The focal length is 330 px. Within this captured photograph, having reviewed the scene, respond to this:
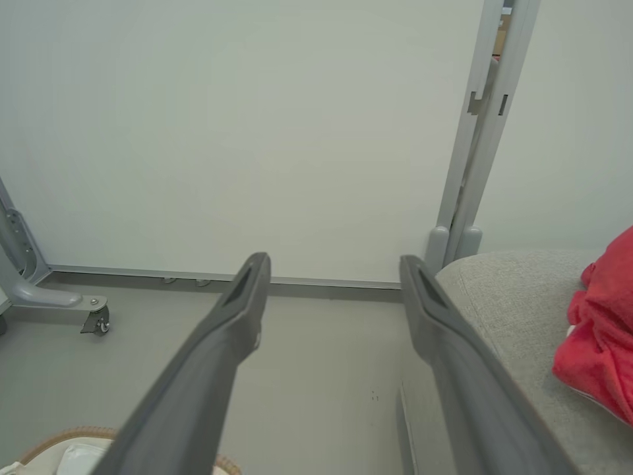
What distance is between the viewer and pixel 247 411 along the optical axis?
0.58 meters

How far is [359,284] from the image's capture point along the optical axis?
2.553ft

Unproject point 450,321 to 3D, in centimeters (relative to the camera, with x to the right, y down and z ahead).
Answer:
(3.4, 2.1, 8.1)

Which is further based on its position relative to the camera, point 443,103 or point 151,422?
point 443,103

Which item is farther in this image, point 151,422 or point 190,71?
point 190,71

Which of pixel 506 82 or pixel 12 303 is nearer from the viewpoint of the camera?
pixel 506 82

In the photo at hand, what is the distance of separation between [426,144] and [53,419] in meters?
0.84

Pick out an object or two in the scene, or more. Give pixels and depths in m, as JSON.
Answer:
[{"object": "seat", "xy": [506, 310], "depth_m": 0.327}]

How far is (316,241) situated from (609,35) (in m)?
0.62

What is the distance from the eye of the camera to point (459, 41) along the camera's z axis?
1.686 feet

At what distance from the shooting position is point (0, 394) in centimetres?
60.0

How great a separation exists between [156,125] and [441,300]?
2.191 feet

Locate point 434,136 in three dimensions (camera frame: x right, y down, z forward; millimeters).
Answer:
(218, -187, 592)

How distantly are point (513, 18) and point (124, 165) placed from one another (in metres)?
0.75

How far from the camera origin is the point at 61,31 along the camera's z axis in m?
0.54

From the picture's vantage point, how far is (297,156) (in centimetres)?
62.8

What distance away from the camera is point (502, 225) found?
676mm

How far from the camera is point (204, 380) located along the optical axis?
69 millimetres
